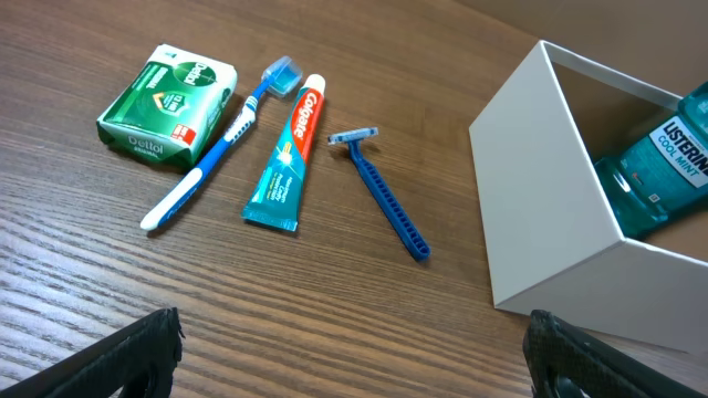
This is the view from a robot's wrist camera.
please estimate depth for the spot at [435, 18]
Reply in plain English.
Around 0.480 m.

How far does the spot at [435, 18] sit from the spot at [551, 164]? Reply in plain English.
Around 0.339 m.

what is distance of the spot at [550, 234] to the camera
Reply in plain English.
I'd say 0.211 m.

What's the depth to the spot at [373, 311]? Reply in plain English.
Estimated at 0.220 m.

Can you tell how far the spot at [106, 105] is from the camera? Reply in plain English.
About 0.241 m from the camera.

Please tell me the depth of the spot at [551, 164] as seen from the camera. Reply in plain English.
Estimated at 0.224 m.

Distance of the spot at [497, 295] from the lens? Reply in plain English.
It's 0.244 m away.

